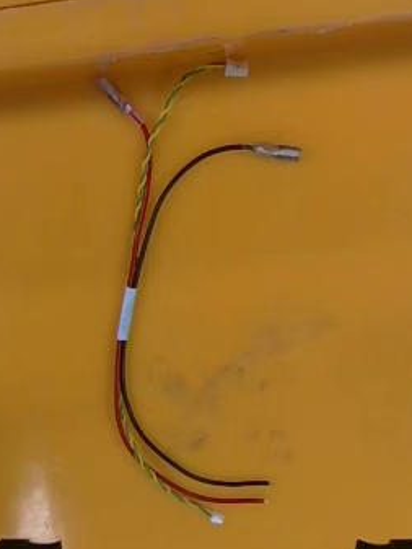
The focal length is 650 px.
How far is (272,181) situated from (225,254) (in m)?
0.034

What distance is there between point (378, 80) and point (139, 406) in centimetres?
16.3

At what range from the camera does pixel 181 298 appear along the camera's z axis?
26.1cm

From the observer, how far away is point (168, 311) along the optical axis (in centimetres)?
26.3

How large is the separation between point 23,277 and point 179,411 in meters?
0.086

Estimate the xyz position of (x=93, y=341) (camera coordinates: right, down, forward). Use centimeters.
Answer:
(-4.6, 2.7, 26.6)

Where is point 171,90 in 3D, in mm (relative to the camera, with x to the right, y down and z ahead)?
(-13, -68, 235)

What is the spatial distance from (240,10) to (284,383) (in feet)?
0.520

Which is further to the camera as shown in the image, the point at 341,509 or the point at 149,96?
the point at 341,509

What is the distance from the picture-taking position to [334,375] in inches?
10.73

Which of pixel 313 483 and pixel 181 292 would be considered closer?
pixel 181 292

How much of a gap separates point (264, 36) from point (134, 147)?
0.082m

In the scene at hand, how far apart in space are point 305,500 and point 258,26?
210 mm

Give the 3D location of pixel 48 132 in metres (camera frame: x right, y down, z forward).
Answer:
(-0.059, -0.053, 0.240)

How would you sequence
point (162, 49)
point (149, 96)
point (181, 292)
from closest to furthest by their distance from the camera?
point (162, 49) → point (149, 96) → point (181, 292)

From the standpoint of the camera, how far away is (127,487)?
0.288 meters

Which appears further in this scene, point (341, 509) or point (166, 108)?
point (341, 509)

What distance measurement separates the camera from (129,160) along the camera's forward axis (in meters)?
0.243

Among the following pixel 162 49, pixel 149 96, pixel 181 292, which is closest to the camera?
pixel 162 49

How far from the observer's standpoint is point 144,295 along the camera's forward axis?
0.853ft

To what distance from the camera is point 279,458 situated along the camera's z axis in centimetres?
28.5

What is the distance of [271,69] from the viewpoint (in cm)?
23.3

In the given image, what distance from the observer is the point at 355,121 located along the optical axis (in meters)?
0.240
